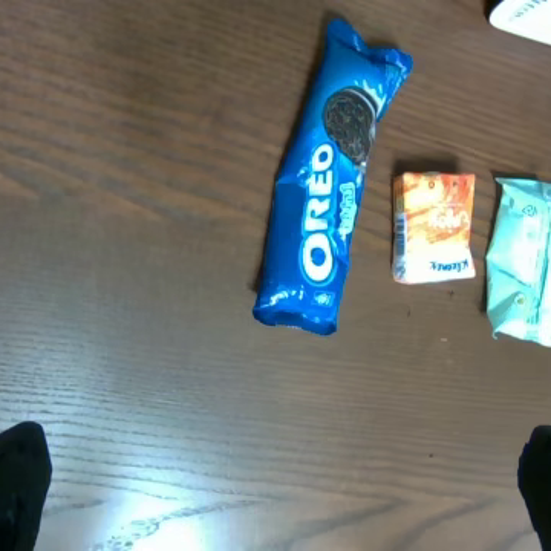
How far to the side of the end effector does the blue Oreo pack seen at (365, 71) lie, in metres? 0.051 to the right
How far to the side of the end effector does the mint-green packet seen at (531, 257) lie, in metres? 0.181 to the right
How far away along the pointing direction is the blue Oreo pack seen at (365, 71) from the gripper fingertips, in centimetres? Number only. 26.4
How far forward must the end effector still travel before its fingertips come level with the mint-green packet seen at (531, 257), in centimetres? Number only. 25.9
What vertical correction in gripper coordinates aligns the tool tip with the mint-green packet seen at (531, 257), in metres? 0.074 down
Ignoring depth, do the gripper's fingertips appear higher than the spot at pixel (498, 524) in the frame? yes
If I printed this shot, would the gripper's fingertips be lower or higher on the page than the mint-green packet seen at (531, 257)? lower
